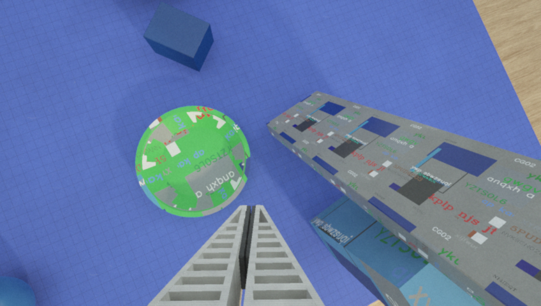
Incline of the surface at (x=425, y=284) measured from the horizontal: 0°
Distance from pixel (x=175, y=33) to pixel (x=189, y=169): 12.6 cm
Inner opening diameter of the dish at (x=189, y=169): 9.3 cm
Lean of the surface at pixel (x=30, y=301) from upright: 19°
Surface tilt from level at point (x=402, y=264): 90°
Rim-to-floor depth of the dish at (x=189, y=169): 1.5 cm
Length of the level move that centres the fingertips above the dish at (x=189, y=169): 6.0 cm
